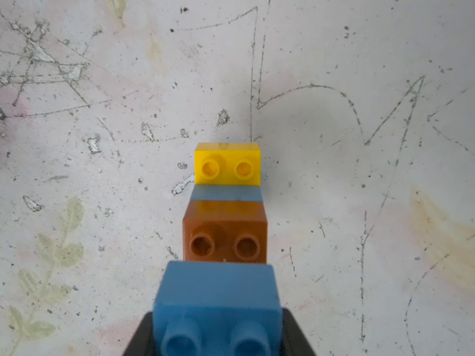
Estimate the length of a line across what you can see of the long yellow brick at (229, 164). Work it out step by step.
Actual span ~ 3.2 cm
Endpoints: (194, 164), (260, 165)
Span in pixels = sqrt((260 - 194)**2 + (165 - 164)**2) = 66 px
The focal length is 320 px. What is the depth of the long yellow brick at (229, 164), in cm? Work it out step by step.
Depth = focal length * actual span / span in pixels = 320 * 3.2 / 66 = 15.5 cm
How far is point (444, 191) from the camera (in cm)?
20.7
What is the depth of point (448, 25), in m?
0.189
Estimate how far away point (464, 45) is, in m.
0.190
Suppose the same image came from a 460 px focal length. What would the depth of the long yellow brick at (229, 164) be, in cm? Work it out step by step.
Depth = focal length * actual span / span in pixels = 460 * 3.2 / 66 = 22.3 cm
